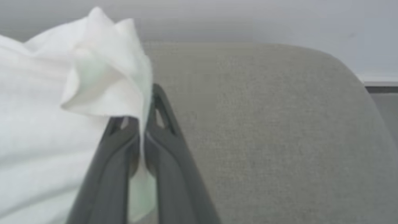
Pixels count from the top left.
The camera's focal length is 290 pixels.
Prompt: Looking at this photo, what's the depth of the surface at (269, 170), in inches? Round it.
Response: 12 inches

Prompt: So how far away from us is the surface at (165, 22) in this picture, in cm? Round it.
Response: 50 centimetres

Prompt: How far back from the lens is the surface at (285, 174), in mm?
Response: 313 millimetres

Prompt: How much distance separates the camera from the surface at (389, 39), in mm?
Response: 632 millimetres

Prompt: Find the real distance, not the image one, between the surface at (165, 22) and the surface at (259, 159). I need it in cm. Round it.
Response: 30 centimetres

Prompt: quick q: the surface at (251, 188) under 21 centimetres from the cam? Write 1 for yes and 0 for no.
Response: 0

